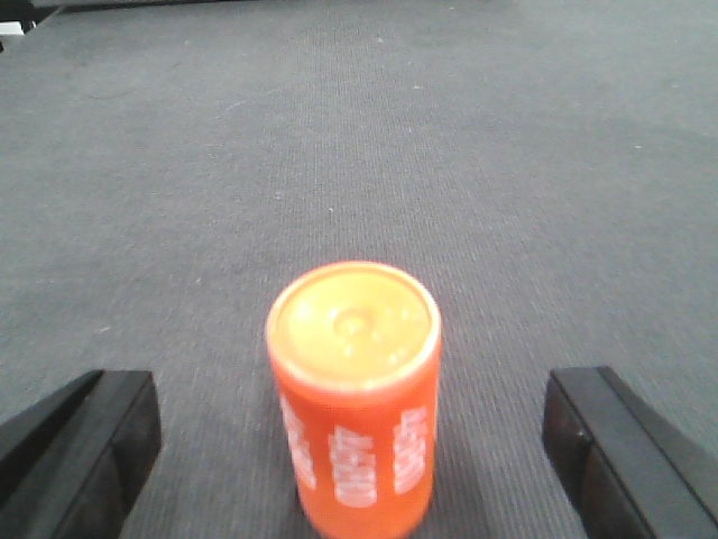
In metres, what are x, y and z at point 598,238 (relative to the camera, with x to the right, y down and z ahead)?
(0.131, -0.003, 0.289)

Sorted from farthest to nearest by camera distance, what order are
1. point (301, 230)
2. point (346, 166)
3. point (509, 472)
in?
1. point (346, 166)
2. point (301, 230)
3. point (509, 472)

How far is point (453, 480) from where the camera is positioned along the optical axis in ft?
0.612

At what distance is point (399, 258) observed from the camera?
27.7 cm

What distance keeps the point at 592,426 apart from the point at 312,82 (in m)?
0.401

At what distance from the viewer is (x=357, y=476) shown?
0.159 metres

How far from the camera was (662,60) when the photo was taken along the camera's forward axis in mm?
481

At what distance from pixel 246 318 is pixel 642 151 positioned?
0.897ft

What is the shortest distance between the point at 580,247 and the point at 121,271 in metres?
0.229

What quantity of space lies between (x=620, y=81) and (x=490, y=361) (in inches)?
12.61

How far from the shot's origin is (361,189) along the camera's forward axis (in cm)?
32.8

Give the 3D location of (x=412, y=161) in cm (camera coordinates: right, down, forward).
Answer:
(4.3, -5.3, 35.4)

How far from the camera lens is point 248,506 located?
184mm

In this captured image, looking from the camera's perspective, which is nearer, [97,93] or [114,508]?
[114,508]

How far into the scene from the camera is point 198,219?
306 millimetres

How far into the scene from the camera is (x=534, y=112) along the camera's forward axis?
1.332ft

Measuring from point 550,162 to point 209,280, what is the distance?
0.731ft

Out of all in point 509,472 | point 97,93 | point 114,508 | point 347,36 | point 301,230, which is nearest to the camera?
point 114,508

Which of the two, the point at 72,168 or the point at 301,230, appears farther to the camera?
the point at 72,168

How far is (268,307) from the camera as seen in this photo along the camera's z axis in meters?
0.252

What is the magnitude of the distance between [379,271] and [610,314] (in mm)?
132

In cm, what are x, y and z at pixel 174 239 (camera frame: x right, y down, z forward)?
(-9.0, -0.3, 29.1)
